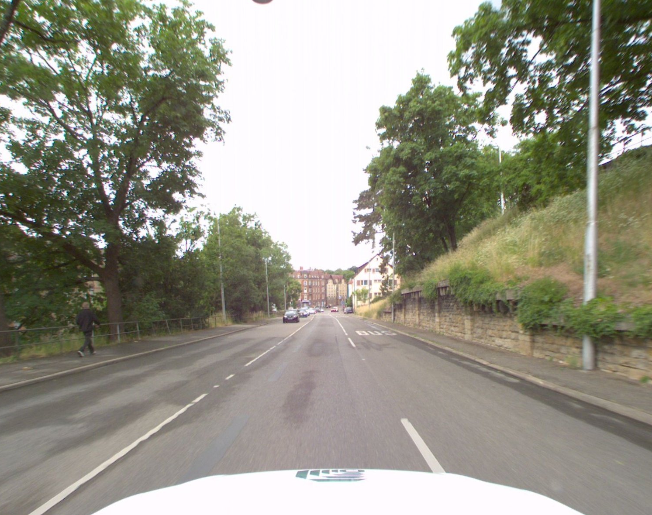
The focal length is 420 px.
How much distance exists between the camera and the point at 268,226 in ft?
189

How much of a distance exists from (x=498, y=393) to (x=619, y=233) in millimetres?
8207

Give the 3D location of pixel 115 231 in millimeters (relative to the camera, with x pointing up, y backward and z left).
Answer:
(985, -17531, 8618)

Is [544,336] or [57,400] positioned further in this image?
[544,336]

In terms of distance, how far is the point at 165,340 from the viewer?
19585 mm

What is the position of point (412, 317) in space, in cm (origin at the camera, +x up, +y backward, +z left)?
(-423, -2942, -609)

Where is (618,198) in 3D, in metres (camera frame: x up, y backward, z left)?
(2.00, -15.40, -10.35)

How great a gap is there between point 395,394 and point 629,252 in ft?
21.5

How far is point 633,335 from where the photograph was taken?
7.80 meters

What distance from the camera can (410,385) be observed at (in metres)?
8.06

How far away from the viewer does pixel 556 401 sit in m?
6.65

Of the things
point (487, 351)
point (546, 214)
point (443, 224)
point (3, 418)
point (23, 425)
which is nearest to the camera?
point (23, 425)

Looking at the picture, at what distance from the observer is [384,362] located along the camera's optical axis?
1145cm

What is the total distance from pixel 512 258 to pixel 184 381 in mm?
12260

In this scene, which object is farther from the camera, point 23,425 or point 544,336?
point 544,336

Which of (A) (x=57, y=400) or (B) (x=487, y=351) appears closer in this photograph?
(A) (x=57, y=400)

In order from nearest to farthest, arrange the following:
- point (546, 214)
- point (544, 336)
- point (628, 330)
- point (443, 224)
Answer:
point (628, 330), point (544, 336), point (546, 214), point (443, 224)

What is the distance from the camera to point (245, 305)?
4569cm

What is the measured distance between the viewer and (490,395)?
7034mm

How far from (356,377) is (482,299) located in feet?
25.7

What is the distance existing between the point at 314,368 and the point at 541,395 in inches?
205

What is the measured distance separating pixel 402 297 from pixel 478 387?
2498 cm

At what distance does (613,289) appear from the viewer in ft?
31.0
